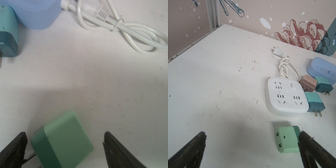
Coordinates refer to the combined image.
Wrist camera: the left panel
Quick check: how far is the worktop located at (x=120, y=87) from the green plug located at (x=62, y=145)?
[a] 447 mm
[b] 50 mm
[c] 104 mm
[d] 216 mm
c
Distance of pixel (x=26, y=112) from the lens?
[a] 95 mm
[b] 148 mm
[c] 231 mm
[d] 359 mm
a
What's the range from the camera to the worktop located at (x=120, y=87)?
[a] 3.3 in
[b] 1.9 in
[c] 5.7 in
c
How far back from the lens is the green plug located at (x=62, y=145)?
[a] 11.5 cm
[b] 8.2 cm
b
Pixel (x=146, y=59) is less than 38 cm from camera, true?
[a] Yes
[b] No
a
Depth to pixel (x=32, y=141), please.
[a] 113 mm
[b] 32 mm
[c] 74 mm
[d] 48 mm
c
